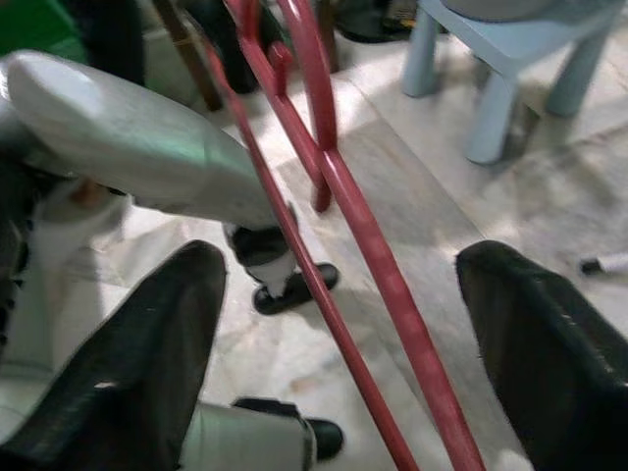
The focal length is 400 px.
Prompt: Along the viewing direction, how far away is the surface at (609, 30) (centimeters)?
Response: 77.5 centimetres

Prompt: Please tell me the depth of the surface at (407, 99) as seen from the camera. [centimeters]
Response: 102.0 centimetres

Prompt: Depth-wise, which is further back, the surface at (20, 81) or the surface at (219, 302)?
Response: the surface at (20, 81)

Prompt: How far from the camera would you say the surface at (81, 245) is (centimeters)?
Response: 98.6 centimetres

